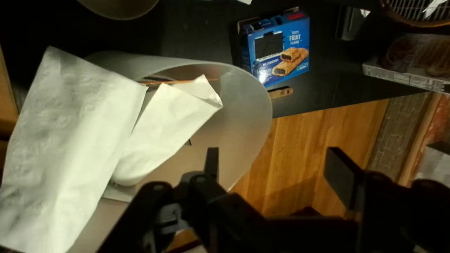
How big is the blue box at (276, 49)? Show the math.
True size ≈ 16.6 cm
Opposite edges: (269, 18), (284, 79)
Size in pixels = √((284 - 269)² + (79 - 18)²) = 63 px
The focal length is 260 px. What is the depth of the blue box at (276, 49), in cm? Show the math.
Depth = focal length · true size / size in pixels = 260 · 16.6 / 63 = 68.5 cm
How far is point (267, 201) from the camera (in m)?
2.38
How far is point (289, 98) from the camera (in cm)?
81.0
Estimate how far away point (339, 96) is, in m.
0.95
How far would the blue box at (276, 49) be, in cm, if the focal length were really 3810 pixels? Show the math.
Depth = focal length · true size / size in pixels = 3810 · 16.6 / 63 = 1003.9 cm
